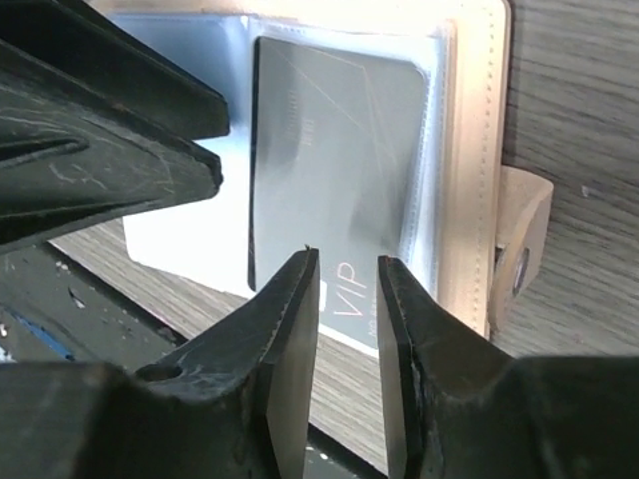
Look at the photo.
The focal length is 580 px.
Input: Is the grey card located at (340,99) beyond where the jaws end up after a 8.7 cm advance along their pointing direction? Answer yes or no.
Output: No
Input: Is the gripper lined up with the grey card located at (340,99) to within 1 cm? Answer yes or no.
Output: No
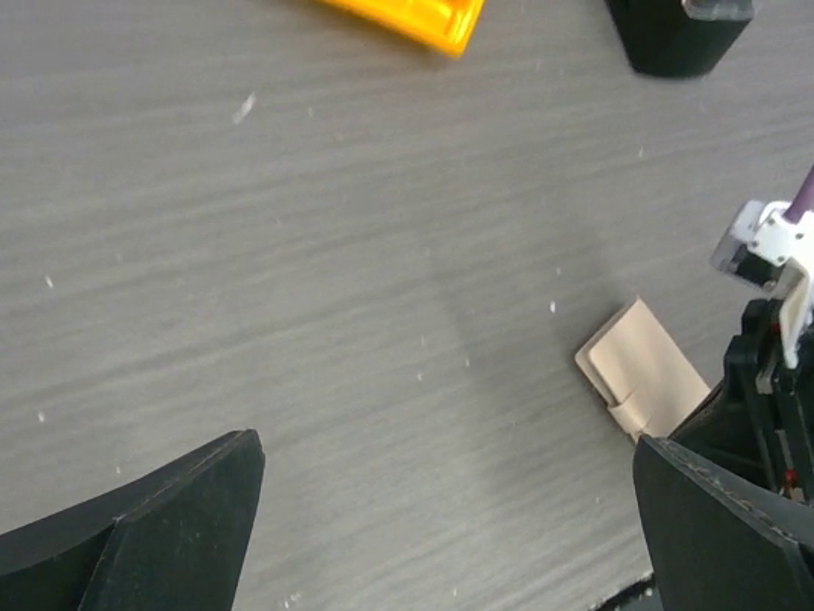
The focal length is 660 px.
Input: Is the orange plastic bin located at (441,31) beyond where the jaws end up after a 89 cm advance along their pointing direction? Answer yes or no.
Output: No
